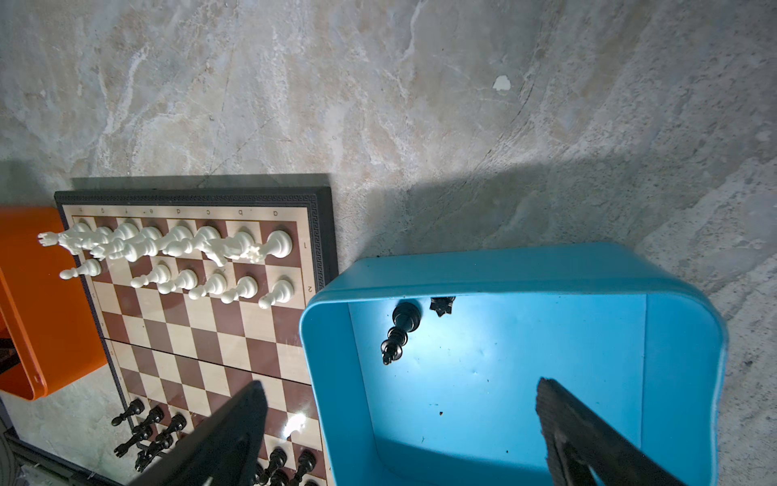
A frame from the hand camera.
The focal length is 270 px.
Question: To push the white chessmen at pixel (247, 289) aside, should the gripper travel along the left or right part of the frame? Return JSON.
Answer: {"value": "left"}

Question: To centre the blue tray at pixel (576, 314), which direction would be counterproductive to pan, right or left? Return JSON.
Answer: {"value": "left"}

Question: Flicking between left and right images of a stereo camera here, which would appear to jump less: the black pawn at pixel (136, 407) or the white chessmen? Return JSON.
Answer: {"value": "the black pawn"}

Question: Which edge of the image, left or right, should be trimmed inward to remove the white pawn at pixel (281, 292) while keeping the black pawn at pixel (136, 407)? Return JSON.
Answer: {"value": "right"}

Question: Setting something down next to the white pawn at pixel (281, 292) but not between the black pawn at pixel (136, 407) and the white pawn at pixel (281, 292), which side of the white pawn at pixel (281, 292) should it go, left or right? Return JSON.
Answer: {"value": "right"}

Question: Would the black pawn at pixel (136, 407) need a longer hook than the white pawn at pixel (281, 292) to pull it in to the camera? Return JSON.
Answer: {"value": "yes"}

